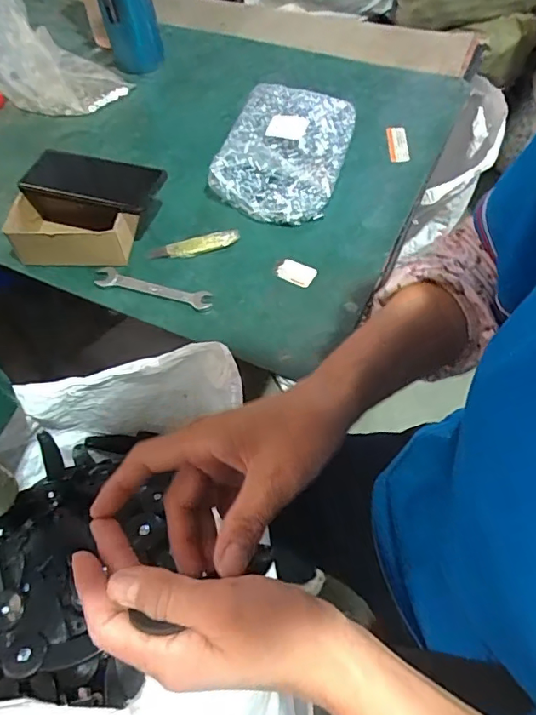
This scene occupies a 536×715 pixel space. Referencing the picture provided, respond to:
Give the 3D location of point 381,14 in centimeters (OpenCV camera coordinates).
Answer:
(35.9, -108.3, 162.0)

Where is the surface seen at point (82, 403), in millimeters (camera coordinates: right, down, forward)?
(-194, 48, 538)

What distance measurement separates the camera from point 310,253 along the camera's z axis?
2.010 ft

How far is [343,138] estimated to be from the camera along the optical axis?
68.9 centimetres

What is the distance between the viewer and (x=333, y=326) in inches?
21.86

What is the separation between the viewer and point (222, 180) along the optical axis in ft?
2.13

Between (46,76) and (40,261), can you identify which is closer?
(40,261)

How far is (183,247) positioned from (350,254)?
0.20 meters

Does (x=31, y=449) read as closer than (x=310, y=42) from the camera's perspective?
Yes

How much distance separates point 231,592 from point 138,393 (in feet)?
1.10

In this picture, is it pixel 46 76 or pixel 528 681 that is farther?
pixel 46 76

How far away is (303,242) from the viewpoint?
63.0 centimetres

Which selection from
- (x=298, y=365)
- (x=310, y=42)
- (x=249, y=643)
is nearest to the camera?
(x=249, y=643)

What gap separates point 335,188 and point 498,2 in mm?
1094

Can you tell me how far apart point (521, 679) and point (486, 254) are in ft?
0.89

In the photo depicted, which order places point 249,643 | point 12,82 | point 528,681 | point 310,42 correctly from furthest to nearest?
point 310,42
point 12,82
point 528,681
point 249,643

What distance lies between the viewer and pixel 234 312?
0.55 metres

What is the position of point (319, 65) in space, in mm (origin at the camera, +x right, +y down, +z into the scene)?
(88, -501, 878)

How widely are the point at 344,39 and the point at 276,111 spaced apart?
0.40 meters

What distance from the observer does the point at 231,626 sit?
23.0 cm

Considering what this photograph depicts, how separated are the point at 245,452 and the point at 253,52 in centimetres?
84.2

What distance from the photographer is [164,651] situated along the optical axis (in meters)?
0.23

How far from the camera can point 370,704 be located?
0.23 m
